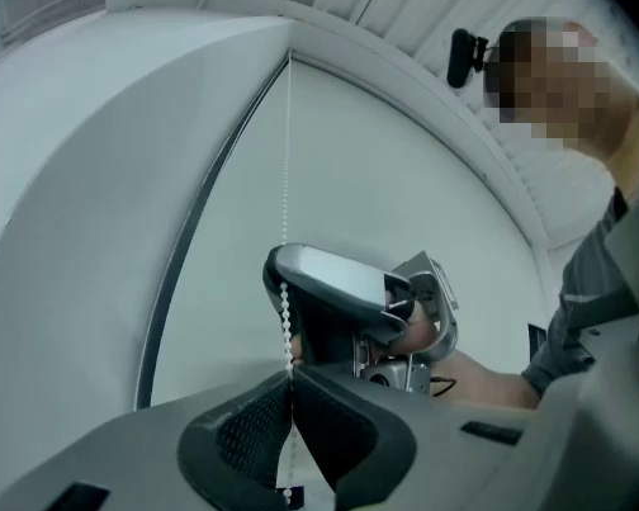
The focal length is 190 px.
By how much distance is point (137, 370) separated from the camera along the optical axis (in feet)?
0.456

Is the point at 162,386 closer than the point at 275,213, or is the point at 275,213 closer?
the point at 162,386

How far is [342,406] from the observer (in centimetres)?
6.3

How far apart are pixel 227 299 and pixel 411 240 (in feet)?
1.375

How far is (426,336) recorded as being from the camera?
5.47 inches

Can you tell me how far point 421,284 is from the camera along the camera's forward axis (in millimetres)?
155

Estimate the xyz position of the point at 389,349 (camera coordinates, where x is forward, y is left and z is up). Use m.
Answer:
(0.148, -0.061, -0.077)

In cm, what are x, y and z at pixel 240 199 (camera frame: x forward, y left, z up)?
(29.7, 12.9, 9.6)

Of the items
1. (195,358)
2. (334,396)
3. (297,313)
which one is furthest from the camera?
(195,358)

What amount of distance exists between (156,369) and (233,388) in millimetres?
188

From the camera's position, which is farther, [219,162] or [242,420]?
[219,162]

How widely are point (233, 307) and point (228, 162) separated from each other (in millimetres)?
269

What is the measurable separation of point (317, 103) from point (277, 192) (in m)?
0.485

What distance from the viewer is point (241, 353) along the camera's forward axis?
206mm

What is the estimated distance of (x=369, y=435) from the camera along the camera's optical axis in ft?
0.168

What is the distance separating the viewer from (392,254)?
1.308 ft

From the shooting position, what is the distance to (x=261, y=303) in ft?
0.800

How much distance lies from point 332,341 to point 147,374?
0.224m

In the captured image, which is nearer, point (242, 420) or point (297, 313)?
point (242, 420)

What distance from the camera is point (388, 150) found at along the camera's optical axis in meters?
0.626

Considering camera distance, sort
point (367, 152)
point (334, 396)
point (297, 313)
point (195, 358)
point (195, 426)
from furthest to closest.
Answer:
1. point (367, 152)
2. point (195, 358)
3. point (297, 313)
4. point (334, 396)
5. point (195, 426)

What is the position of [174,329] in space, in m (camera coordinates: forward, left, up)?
(0.181, 0.176, -0.088)

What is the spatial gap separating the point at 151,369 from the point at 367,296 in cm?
25.4
